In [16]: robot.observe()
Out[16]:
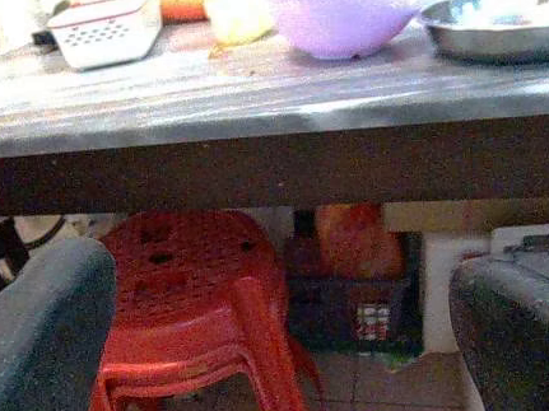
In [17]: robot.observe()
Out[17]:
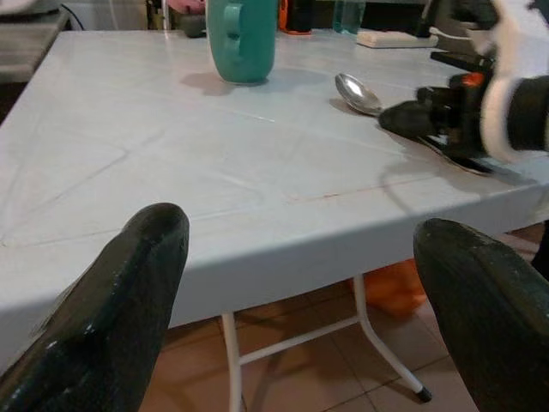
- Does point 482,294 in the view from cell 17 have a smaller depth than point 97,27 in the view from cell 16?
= yep
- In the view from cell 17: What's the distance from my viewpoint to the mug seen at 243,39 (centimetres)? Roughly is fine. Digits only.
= 36
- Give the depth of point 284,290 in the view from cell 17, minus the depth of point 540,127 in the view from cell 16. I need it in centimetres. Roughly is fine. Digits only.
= -18
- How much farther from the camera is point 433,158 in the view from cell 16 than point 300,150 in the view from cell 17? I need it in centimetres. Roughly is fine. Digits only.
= 12
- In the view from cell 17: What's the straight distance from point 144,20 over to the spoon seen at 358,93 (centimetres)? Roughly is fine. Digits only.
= 98
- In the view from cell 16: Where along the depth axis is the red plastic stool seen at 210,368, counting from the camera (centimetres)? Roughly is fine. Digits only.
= 61
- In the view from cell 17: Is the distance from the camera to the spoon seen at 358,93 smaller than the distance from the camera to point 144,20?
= yep
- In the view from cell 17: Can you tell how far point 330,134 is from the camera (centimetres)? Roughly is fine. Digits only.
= 29
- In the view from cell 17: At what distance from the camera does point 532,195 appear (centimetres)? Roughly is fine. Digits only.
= 24
